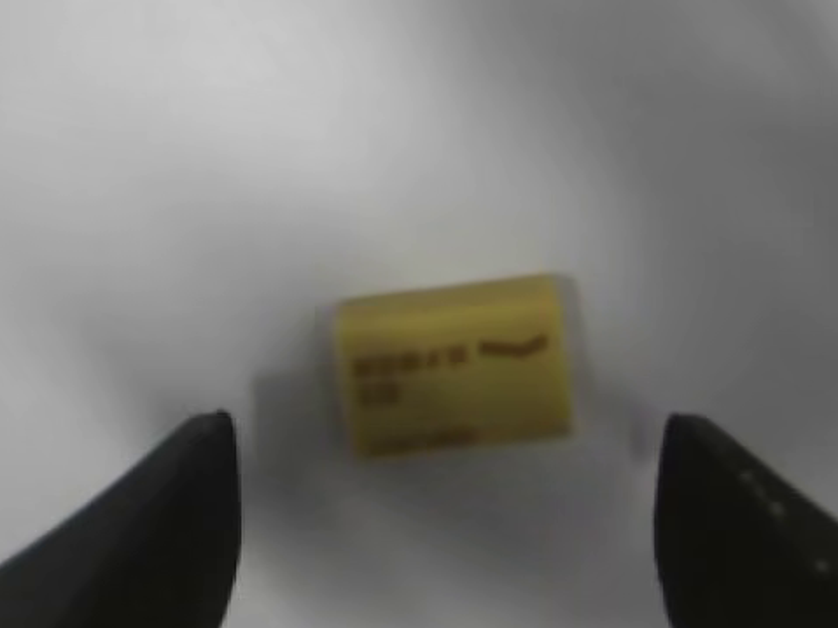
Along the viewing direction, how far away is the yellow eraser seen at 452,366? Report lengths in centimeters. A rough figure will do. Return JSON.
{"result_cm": 12}
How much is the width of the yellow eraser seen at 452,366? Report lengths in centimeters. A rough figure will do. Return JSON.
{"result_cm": 2}
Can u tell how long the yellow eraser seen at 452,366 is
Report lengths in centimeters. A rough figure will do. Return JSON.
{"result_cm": 3}
